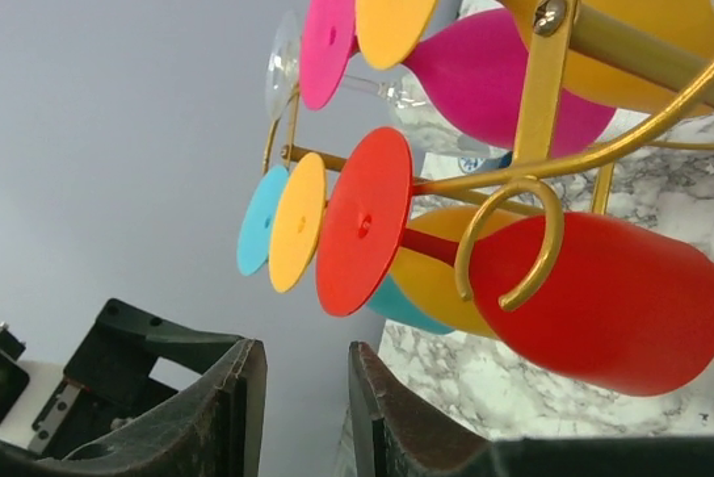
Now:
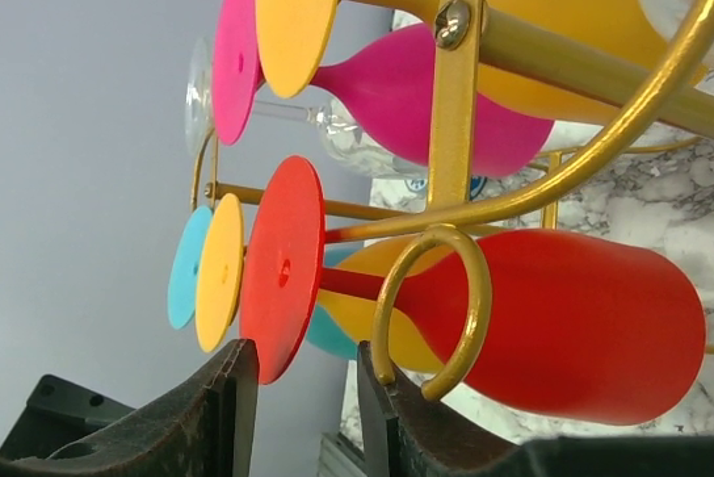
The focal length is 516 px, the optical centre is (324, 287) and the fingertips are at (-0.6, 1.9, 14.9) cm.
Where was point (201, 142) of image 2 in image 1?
[282, 107]
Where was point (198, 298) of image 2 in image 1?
[272, 247]
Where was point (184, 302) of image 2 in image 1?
[255, 252]
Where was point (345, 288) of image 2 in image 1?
[414, 245]
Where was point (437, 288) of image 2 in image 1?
[498, 250]
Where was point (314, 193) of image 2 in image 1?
[403, 157]
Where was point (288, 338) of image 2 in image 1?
[367, 281]
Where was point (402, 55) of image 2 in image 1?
[480, 40]
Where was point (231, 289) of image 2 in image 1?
[310, 238]
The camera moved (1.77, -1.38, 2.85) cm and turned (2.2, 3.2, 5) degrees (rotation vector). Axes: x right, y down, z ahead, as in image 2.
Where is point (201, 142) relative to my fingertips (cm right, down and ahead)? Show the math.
Same point in image 1: (282, 107)
Lens distortion: small
Corrected for the turn = (282, 107) rotated by (-2.2, -3.2, -5) degrees = (239, 133)
Shift in x = 239 - 201 = 38 px
Pixels from centre = 239 - 324 = -85 px
Depth = (focal length * move right - pixels from centre * move ahead) / shift = (516 * 1.77 - (-85) * 2.85) / 38 = (913.32 - (-242.25)) / 38 = 1155.57 / 38 = 30.4 cm
Right of the camera = (x - centre x) * depth / focal length = (201 - 324) * 30.4 / 516 = -7.2 cm
Down from the camera = (y - centre y) * depth / focal length = (142 - 287) * 30.4 / 516 = -8.5 cm
Offset = (right, down, depth) - fingertips = (-7.2, -8.5, 30.4) - (-0.6, 1.9, 14.9) = (-6.6, -10.4, 15.5) cm
Between the fingers? no
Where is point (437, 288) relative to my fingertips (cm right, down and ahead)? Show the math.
Same point in image 1: (498, 250)
Lens distortion: small
Corrected for the turn = (498, 250) rotated by (-2.2, -3.2, -5) degrees = (463, 257)
Shift in y = 257 - 288 = -31 px
Pixels from centre = 257 - 287 = -30 px
Depth = (focal length * move down - pixels from centre * move ahead) / shift = (516 * (-1.38) - (-30) * 2.85) / (-31) = (-712.08 - (-85.5)) / (-31) = -626.58 / (-31) = 20.2 cm
Right of the camera = (x - centre x) * depth / focal length = (437 - 324) * 20.2 / 516 = 4.4 cm
Down from the camera = (y - centre y) * depth / focal length = (288 - 287) * 20.2 / 516 = 0.0 cm
Offset = (right, down, depth) - fingertips = (4.4, 0.0, 20.2) - (-0.6, 1.9, 14.9) = (5.0, -1.9, 5.3) cm
Between the fingers? no
